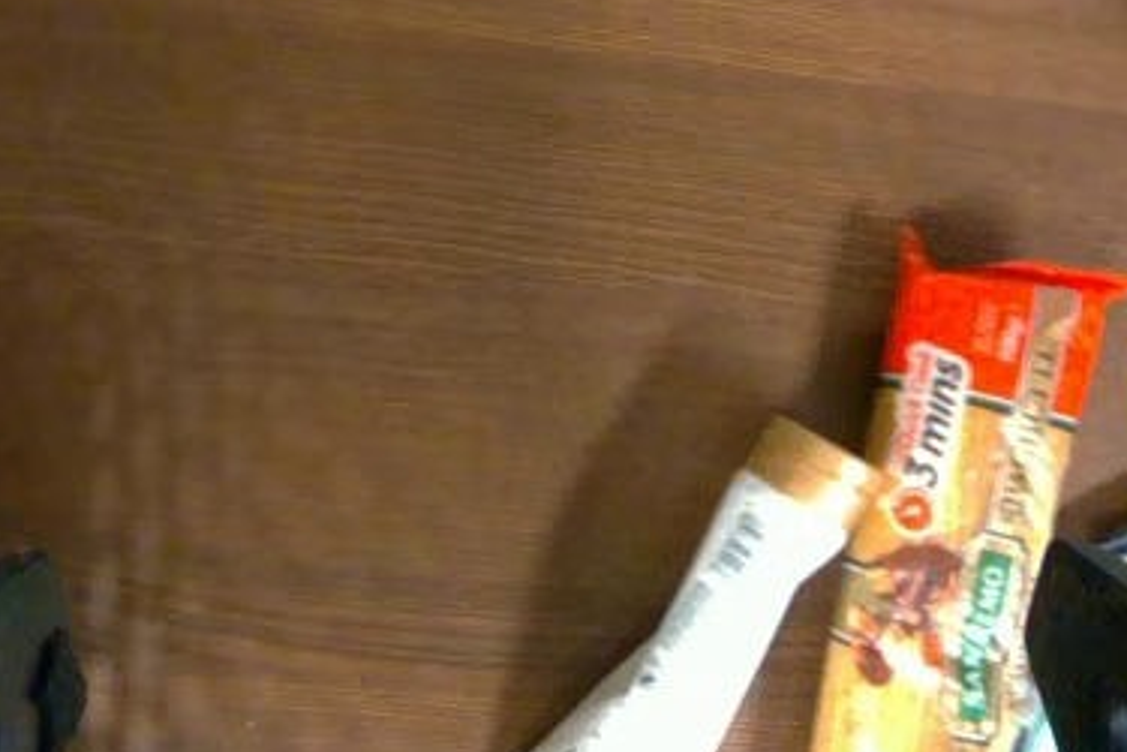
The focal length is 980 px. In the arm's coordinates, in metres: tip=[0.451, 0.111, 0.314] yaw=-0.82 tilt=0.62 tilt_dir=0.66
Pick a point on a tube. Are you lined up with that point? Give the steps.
Tube: at (635, 738)
Going straight down, the gripper lands at: (500, 456)
Error right in the picture ~ 0.054 m
Error up in the picture ~ -0.105 m
Picture right, in the arm's axes = (cos(yaw), sin(yaw)) = (cos(-0.82), sin(-0.82)) = (0.682, -0.731)
Picture up, in the arm's axes = (-sin(yaw), cos(yaw)) = (0.731, 0.682)
Move = error right * picture right + error up * picture up = 0.054 * (0.682, -0.731) + (-0.105) * (0.731, 0.682) = (-0.040, -0.111) m
Target = tip + move = (0.451, 0.111) + (-0.040, -0.111) = (0.411, 0.000) m
Distance to move = sqrt((-0.040)**2 + (-0.111)**2) = 0.118 m
Lined up (within 0.02 m)? 0.118 >= 0.02, so no
